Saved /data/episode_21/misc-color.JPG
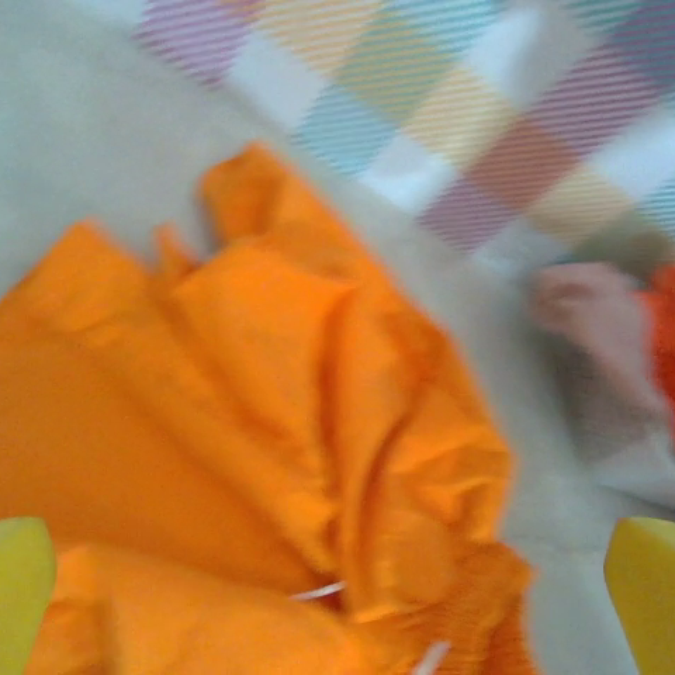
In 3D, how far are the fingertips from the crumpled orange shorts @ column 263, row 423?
Around 10.0 inches.

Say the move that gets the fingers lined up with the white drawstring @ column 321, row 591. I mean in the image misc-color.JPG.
Left: 0.1 inches and down: 8.3 inches.

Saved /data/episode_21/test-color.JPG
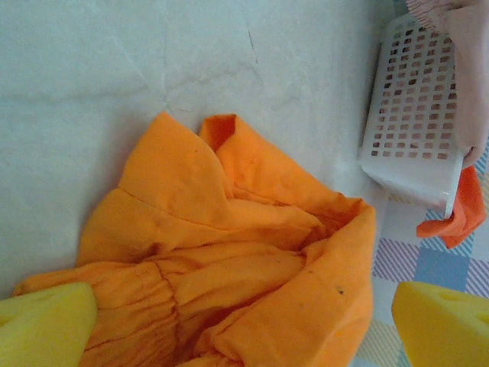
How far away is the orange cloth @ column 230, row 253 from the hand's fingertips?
Around 1.7 inches.

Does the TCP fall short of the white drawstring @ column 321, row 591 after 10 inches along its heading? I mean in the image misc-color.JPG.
No.

